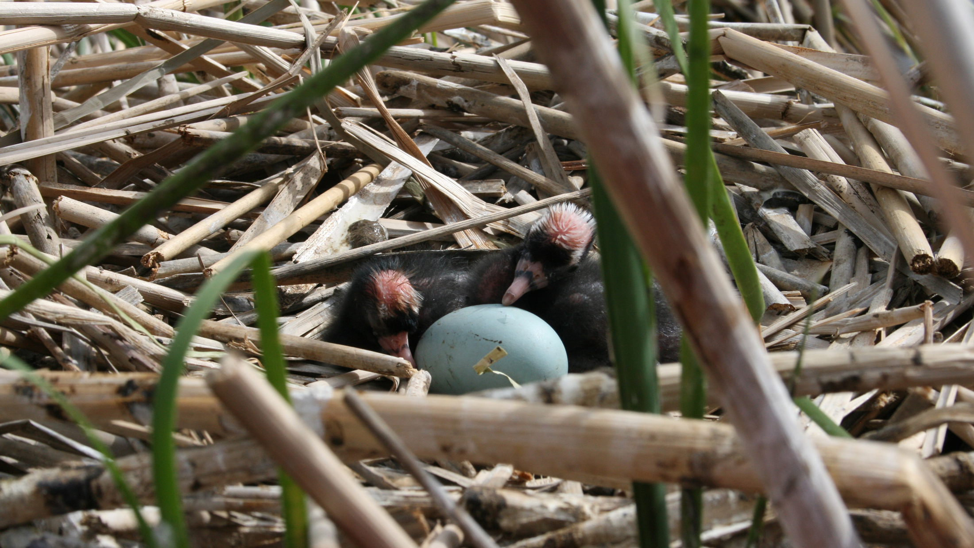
farther object (the pale blue egg at <480, 340> | the broken reed stalk at <830, 83>): the broken reed stalk
farther object (point <571, 330> | point <617, 139>): point <571, 330>
farther object (point <40, 392> | point <928, 7>): point <40, 392>
dist the broken reed stalk at <830, 83> to the pale blue egg at <480, 340>: 0.169 m
